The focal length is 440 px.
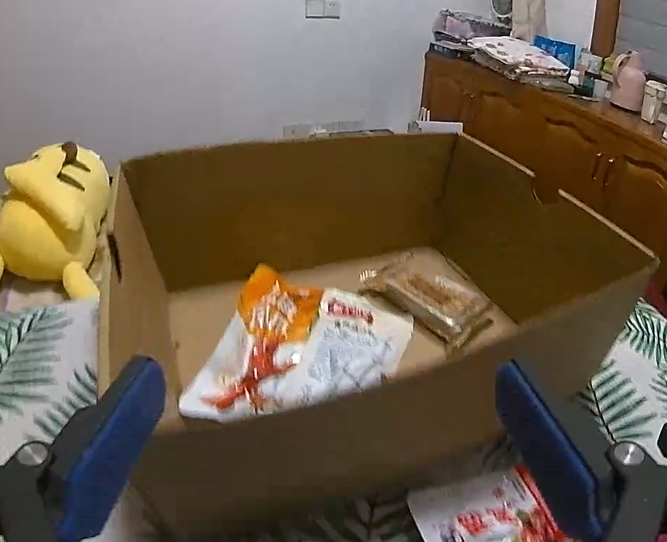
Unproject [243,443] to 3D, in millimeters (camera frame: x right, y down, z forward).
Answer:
(-31, 60, 141)

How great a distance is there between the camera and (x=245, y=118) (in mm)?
1923

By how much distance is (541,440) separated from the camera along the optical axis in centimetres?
8.6

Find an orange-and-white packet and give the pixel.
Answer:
(293, 345)

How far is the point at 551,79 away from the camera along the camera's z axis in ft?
4.937

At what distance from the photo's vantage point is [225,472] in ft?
0.495

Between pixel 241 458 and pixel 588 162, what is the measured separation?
5.216ft

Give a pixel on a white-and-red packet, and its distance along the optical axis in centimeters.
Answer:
(492, 515), 21.1 centimeters

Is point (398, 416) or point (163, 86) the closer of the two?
point (398, 416)

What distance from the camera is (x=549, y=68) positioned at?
150.5 centimetres

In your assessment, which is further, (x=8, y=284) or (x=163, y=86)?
(x=163, y=86)

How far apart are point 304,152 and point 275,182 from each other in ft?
0.111

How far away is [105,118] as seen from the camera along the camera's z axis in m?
1.638

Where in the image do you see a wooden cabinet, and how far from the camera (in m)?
[585, 165], 1.359 m

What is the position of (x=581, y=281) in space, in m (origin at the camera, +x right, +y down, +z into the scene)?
(0.182, 0.010, 0.287)

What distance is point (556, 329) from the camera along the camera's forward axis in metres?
0.188

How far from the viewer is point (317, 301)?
35.3cm

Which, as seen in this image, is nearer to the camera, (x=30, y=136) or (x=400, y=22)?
(x=30, y=136)

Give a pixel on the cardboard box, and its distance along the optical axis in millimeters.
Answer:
[336,451], 171 millimeters

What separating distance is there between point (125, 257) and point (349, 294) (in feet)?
0.660

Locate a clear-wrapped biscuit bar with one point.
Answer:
(428, 294)

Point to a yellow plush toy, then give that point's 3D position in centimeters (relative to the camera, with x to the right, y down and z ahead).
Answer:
(44, 215), at (-53.4, -9.3, 67.9)

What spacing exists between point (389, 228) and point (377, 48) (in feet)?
6.142
